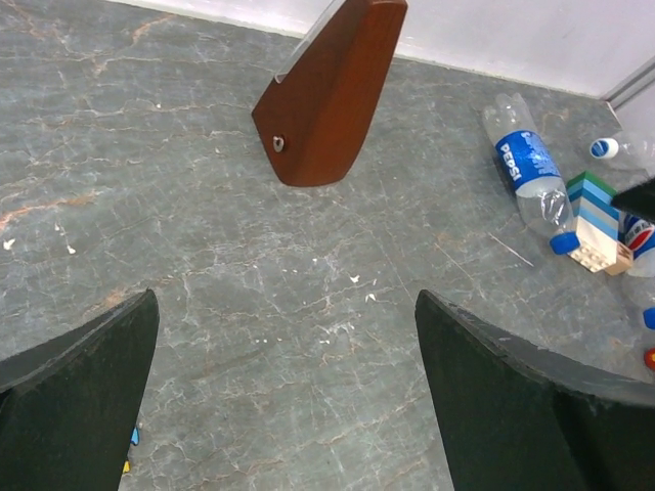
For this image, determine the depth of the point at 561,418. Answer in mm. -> 73 millimetres
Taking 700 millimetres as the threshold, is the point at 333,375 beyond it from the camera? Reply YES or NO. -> NO
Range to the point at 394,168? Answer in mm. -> 554 millimetres
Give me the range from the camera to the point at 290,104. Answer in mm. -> 435 millimetres
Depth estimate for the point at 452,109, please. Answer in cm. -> 65.4 centimetres
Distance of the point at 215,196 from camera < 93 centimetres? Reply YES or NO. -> YES
